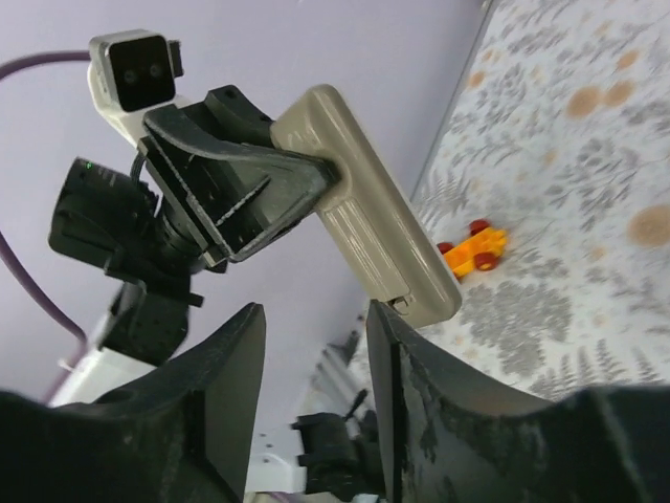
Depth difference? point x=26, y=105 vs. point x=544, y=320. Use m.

0.134m.

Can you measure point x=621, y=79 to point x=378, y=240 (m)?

0.420m.

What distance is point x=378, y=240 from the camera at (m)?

0.224m.

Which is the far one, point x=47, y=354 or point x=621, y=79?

Point x=47, y=354.

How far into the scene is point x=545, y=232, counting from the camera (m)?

0.507m.

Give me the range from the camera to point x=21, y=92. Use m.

0.603m.

